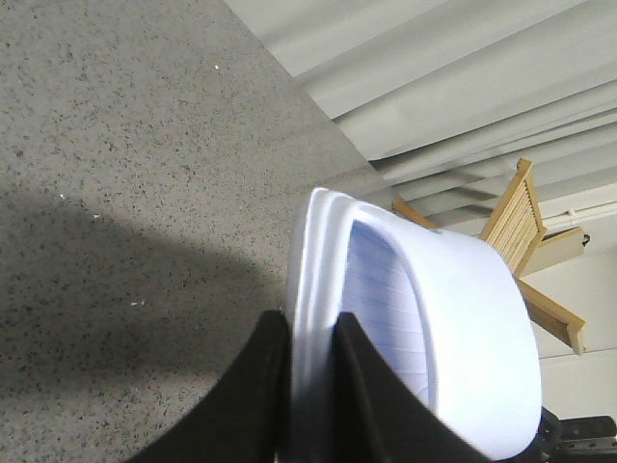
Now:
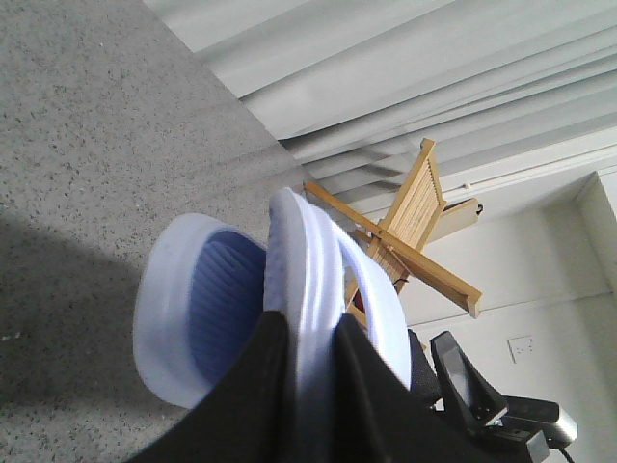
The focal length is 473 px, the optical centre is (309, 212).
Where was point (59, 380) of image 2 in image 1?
[172, 347]
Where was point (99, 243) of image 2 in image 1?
[209, 235]
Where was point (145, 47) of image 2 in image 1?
[251, 71]
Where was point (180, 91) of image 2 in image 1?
[280, 110]
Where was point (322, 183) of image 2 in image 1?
[412, 205]
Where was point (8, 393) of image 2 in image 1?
[132, 349]
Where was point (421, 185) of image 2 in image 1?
[517, 209]
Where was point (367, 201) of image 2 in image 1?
[459, 225]
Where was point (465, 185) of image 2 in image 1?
[568, 212]
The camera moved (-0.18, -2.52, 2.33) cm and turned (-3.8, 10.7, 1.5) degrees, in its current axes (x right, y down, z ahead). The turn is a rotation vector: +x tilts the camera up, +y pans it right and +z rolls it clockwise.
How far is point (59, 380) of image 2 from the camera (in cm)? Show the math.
Match in image 1: (172, 347)
Lens distortion: small
Corrected for the turn = (172, 347) rotated by (3.8, -10.7, -1.5) degrees = (76, 327)
Shift in y = 327 − 380 = -53 px
Pixels from centre = 327 − 212 = 115 px
Depth = (focal length × move down − pixels from centre × move ahead) ÷ shift = (473 × (-2.52) − 115 × 2.33) ÷ (-53) = (-1191.96 − 267.95) ÷ (-53) = -1459.91 ÷ (-53) = 27.5 cm
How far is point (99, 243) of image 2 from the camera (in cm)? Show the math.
Match in image 1: (209, 235)
Lens distortion: small
Corrected for the turn = (209, 235) rotated by (3.8, -10.7, -1.5) degrees = (112, 208)
Shift in y = 208 − 243 = -35 px
Pixels from centre = 208 − 212 = -4 px
Depth = (focal length × move down − pixels from centre × move ahead) ÷ shift = (473 × (-2.52) − (-4) × 2.33) ÷ (-35) = (-1191.96 − (-9.32)) ÷ (-35) = -1182.64 ÷ (-35) = 33.8 cm
